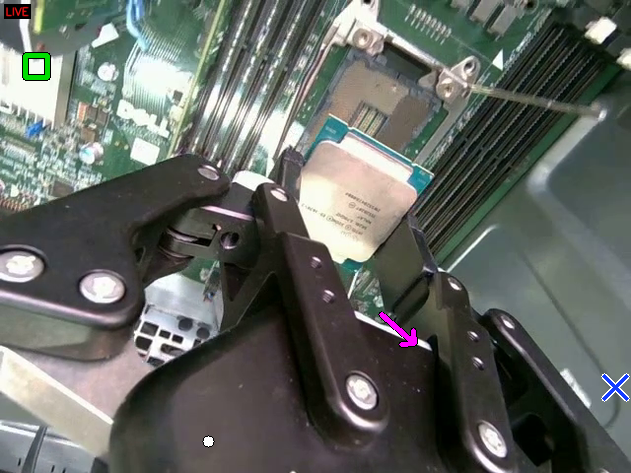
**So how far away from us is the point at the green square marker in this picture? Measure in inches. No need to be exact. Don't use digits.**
seven inches

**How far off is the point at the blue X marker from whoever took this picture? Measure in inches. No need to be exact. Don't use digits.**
five inches

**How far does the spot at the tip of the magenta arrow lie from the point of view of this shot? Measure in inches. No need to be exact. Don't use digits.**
four inches

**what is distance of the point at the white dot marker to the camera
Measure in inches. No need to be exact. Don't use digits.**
two inches

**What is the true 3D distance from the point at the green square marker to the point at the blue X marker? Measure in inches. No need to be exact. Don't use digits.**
ten inches

